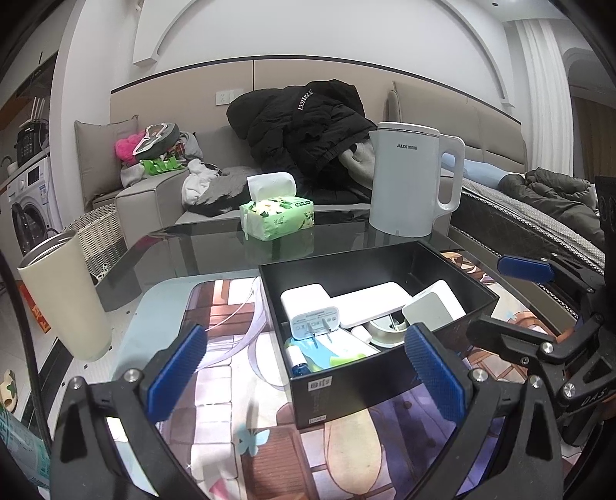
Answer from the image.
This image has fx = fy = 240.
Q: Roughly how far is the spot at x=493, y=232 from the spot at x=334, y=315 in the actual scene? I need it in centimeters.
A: I'd say 99.7 centimeters.
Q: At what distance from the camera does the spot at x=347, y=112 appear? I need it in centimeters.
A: It's roughly 91.8 centimeters from the lens.
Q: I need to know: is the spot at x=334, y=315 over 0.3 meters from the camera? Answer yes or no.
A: No.
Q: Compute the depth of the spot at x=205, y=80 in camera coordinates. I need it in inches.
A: Its depth is about 41.7 inches.
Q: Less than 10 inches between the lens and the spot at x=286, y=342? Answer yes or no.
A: Yes.
